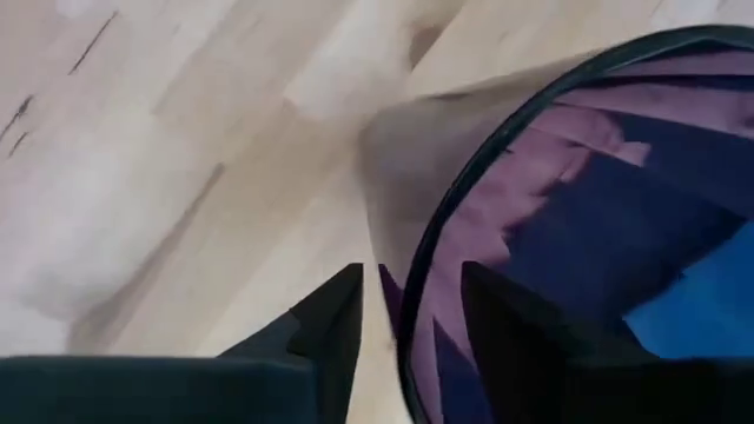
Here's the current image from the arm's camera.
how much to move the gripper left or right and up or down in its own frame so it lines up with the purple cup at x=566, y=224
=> Go 109 mm to the right and 33 mm down.
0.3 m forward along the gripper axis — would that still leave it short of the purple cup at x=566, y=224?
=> No
